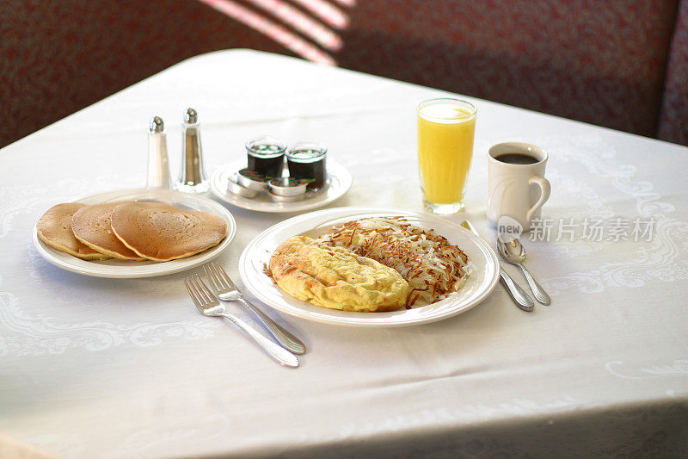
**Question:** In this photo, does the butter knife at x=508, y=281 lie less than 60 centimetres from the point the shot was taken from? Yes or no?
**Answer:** no

